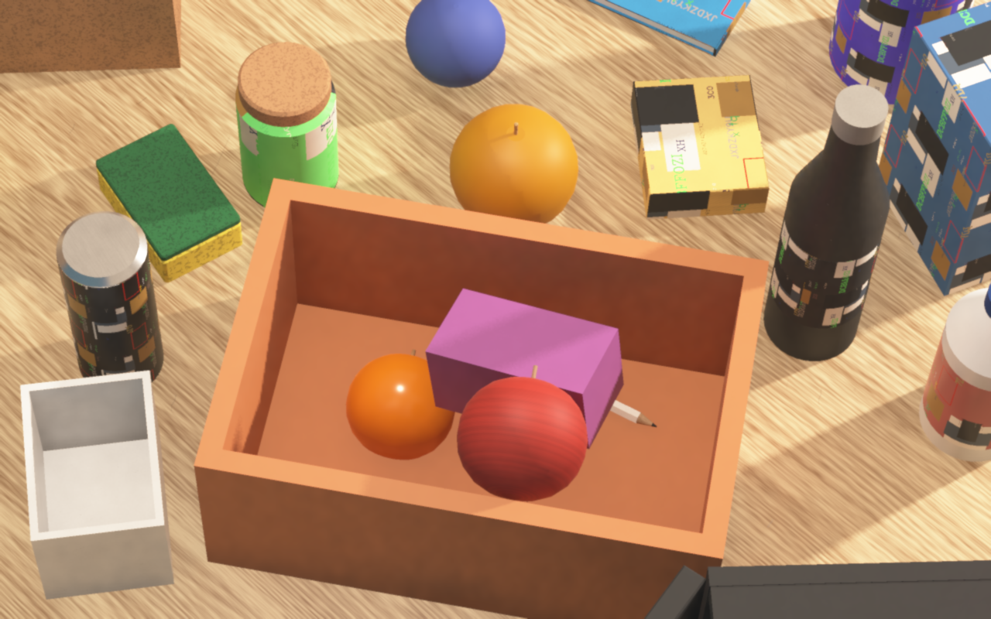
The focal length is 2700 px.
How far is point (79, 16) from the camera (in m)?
1.759
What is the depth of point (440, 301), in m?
1.679
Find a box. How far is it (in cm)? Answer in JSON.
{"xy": [698, 147], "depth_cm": 175.3}
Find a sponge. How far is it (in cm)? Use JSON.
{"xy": [170, 202], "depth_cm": 171.6}
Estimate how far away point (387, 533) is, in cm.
154.4
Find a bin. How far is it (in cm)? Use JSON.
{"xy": [96, 485], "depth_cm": 164.1}
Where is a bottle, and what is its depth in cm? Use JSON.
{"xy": [831, 234], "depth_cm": 158.5}
